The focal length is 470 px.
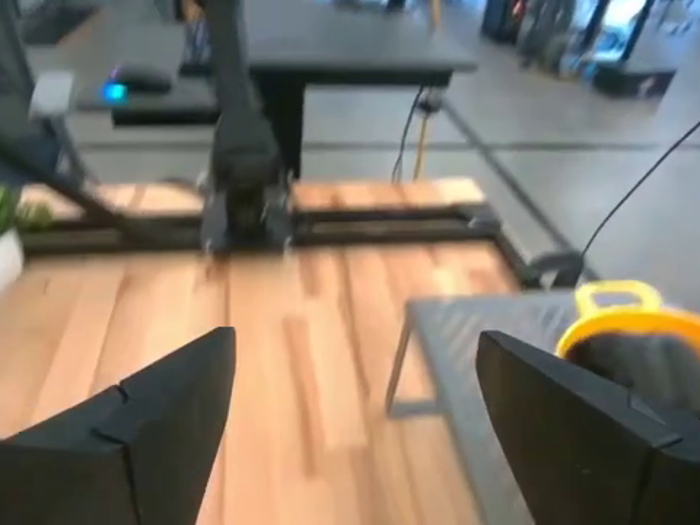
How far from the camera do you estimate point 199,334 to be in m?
0.54

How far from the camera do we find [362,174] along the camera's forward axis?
2.68 m

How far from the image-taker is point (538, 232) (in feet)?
7.71

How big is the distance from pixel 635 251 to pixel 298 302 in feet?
7.25

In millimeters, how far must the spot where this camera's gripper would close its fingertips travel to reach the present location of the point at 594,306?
231

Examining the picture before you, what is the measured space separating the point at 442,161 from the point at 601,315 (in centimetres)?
269.6

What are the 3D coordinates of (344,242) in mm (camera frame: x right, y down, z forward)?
(-9, -29, 696)

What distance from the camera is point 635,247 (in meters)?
2.33

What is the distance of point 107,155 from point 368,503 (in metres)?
2.70

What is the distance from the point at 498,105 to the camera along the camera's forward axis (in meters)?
3.66

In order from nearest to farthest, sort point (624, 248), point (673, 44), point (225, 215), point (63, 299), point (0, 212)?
point (0, 212) → point (63, 299) → point (225, 215) → point (624, 248) → point (673, 44)

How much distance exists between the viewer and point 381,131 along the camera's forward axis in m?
3.13

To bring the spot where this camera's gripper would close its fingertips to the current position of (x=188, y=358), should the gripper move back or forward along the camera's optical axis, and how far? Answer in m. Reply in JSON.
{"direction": "back", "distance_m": 0.025}

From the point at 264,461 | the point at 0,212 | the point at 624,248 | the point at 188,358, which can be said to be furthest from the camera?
the point at 624,248

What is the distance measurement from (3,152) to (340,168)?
88.81 inches

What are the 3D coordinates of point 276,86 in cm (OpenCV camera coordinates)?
(-14.5, -34.3, 91.8)

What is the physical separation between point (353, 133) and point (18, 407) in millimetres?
2833

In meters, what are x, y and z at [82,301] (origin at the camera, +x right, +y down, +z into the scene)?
(-0.327, 0.047, 0.557)

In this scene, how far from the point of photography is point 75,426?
2.34 inches

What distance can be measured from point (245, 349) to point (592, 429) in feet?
1.59

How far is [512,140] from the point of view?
317.7 cm

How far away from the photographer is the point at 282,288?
2.004ft

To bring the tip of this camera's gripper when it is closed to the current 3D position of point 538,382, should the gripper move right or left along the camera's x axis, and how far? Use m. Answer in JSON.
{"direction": "right", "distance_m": 0.029}

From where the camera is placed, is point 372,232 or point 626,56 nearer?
point 372,232

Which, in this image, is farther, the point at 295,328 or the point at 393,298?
the point at 393,298

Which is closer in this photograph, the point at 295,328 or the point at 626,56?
the point at 295,328

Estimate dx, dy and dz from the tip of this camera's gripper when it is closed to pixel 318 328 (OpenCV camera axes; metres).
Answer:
(-0.042, 0.059, 0.451)
